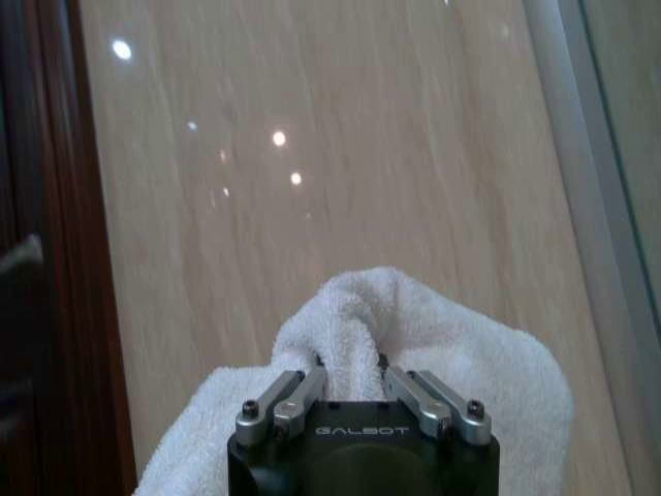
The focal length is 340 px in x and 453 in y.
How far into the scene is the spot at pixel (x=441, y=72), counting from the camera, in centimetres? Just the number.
34
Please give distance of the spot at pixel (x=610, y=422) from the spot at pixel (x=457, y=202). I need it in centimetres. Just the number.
21
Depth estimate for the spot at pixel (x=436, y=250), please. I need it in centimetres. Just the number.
32
